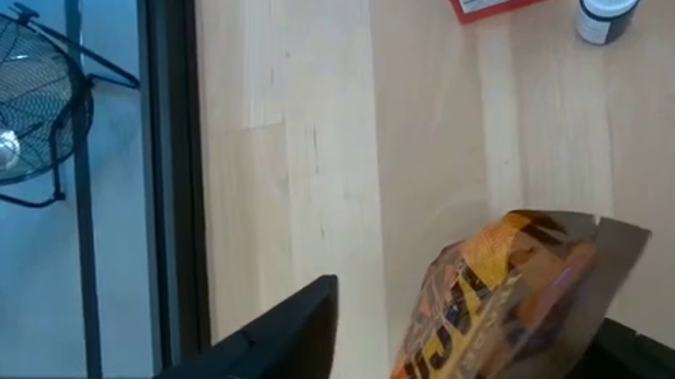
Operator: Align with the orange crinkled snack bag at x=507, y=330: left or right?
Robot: Right.
